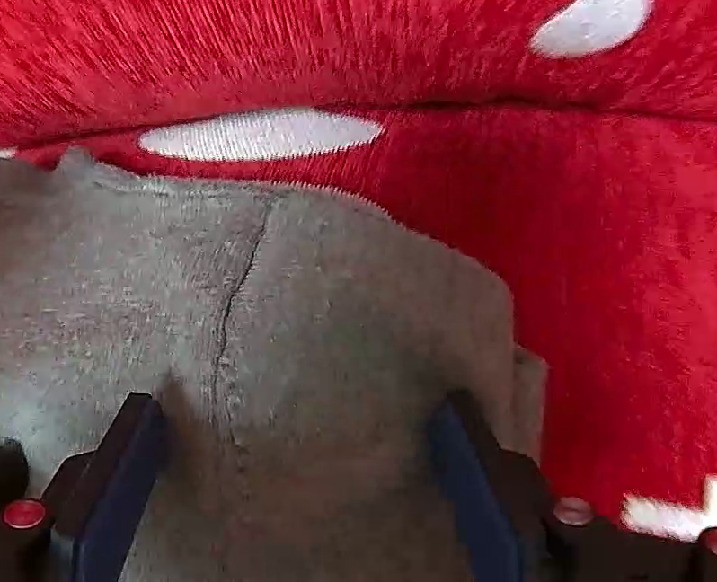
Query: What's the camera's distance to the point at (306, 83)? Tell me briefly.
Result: In camera coordinates, the point at (306, 83) has a depth of 6.9 inches.
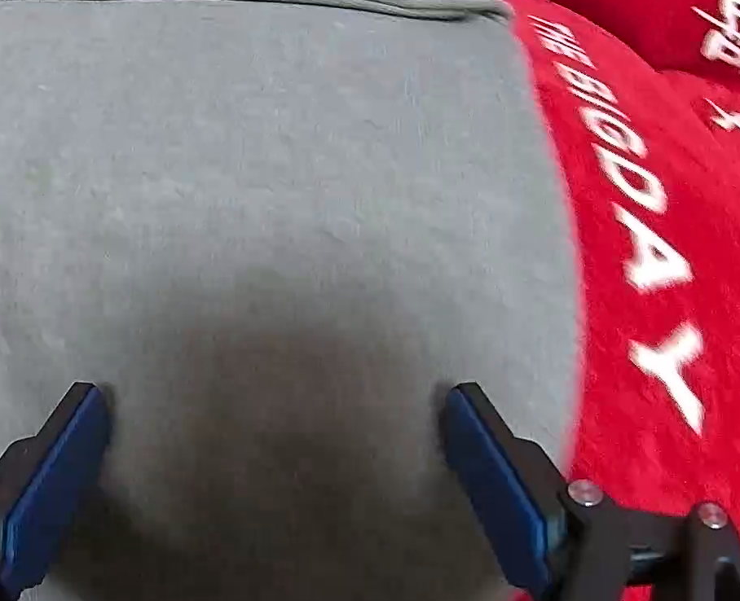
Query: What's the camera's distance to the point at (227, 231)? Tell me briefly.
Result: In camera coordinates, the point at (227, 231) has a depth of 5.2 inches.
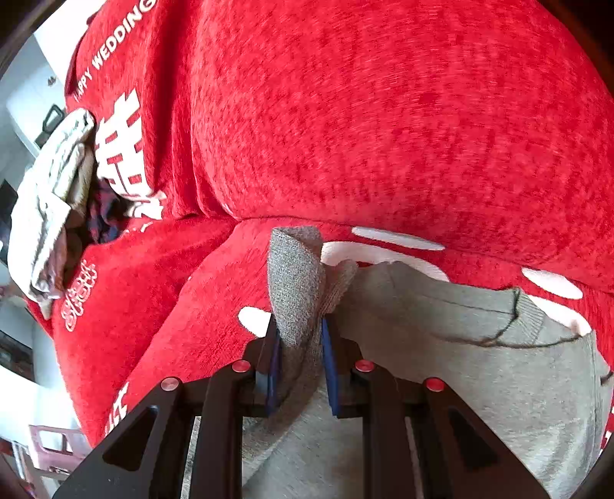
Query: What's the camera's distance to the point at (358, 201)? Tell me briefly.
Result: In camera coordinates, the point at (358, 201) has a depth of 7.1 inches.
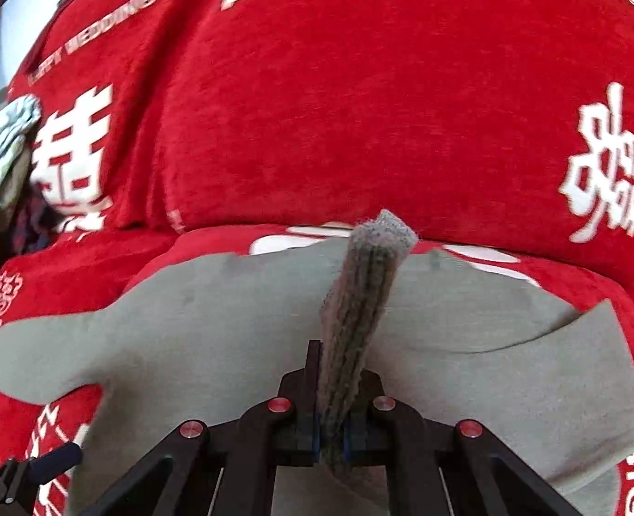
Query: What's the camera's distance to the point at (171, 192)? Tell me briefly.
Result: In camera coordinates, the point at (171, 192) has a depth of 14.2 inches.
